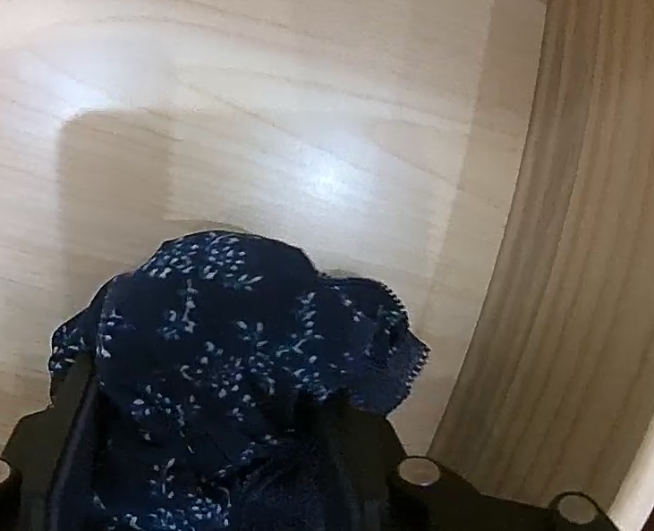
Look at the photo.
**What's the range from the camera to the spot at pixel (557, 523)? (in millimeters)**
78 mm

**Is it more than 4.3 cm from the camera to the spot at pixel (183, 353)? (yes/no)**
yes

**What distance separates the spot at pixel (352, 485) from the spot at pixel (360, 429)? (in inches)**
0.5 in

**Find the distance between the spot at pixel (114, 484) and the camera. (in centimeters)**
10.2 cm

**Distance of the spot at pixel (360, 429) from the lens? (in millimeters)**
94 mm

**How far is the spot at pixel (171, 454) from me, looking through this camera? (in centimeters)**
10.4 cm

